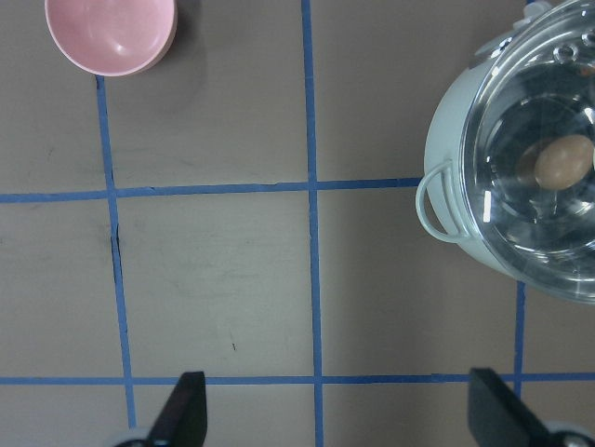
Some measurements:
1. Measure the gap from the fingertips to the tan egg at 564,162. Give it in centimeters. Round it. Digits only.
38
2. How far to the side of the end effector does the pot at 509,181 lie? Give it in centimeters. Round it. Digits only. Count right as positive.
20
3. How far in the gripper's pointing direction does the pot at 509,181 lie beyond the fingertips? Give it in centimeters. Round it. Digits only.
29
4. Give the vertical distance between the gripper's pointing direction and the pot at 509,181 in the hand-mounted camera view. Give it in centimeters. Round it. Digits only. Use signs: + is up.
7
